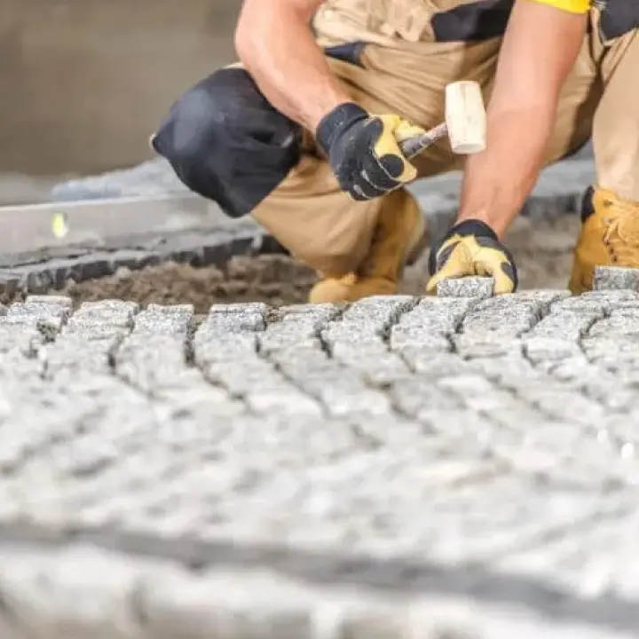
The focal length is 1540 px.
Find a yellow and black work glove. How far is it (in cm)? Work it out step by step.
Pixel: (366, 150)
Endpoints: (327, 114), (403, 184)
Span in pixels = √((403 - 327)² + (184 - 114)²) = 103 px
True span ≈ 14.6 cm
Depth = focal length × true span / span in pixels = 1540 × 14.6 / 103 = 218.3 cm
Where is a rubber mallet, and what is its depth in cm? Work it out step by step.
Pixel: (455, 122)
Endpoints: (408, 158), (483, 98)
Span in pixels = √((483 - 408)² + (158 - 98)²) = 96 px
True span ≈ 13.1 cm
Depth = focal length × true span / span in pixels = 1540 × 13.1 / 96 = 210.1 cm
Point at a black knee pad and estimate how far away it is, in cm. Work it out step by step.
Pixel: (229, 141)
Endpoints: (181, 97), (275, 187)
Span in pixels = √((275 - 181)² + (187 - 97)²) = 130 px
True span ≈ 21.8 cm
Depth = focal length × true span / span in pixels = 1540 × 21.8 / 130 = 258.2 cm
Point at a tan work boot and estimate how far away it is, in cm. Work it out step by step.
Pixel: (382, 254)
Endpoints: (338, 303), (419, 209)
Span in pixels = √((419 - 338)² + (303 - 209)²) = 124 px
True span ≈ 23.0 cm
Depth = focal length × true span / span in pixels = 1540 × 23.0 / 124 = 285.6 cm
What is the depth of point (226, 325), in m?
1.782
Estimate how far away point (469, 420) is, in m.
1.494
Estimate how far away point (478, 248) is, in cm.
221.3
